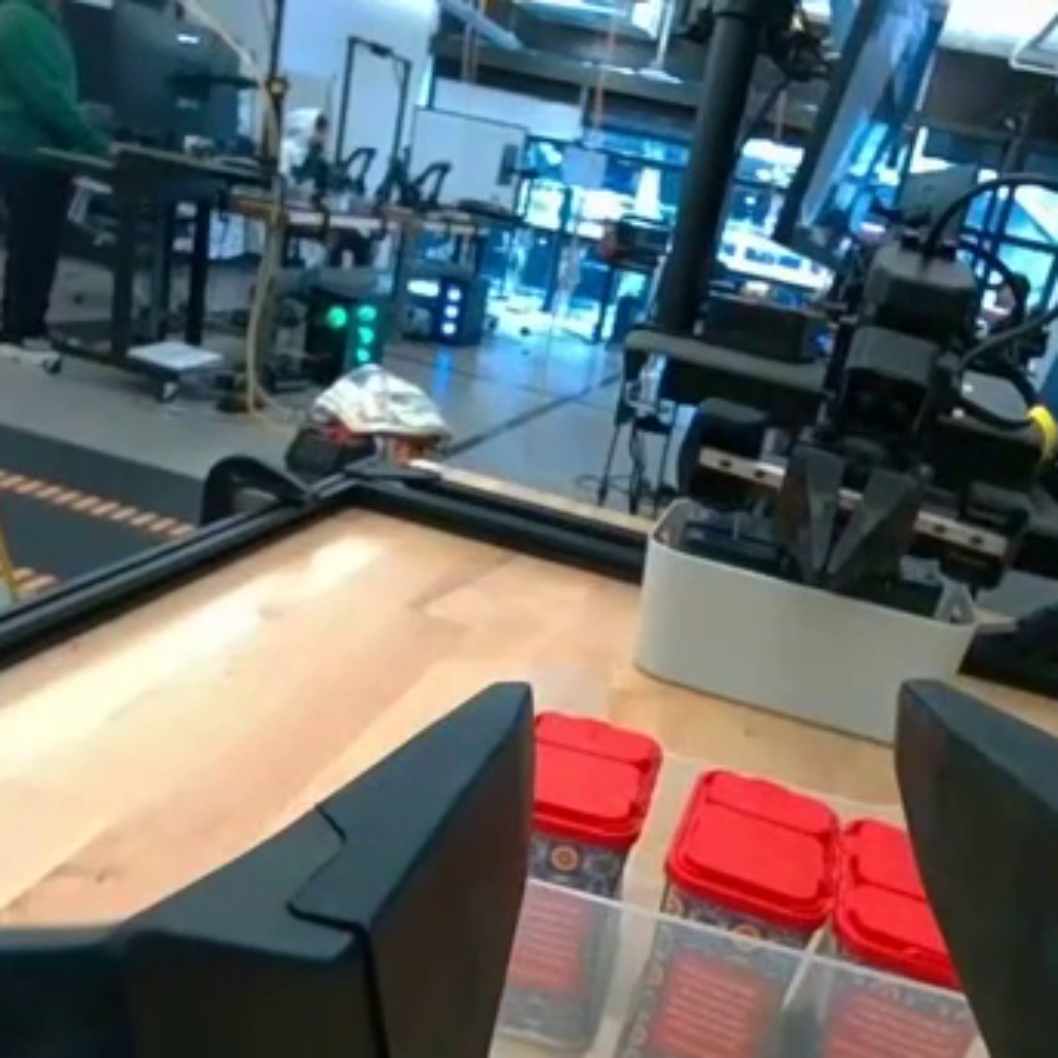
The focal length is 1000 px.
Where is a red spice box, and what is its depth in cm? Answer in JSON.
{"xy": [751, 862], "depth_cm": 28.7}
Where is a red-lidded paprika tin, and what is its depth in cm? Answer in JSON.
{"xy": [896, 1028], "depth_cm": 26.5}
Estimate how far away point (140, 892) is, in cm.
34.0
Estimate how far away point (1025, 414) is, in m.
0.566
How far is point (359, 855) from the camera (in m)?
0.068
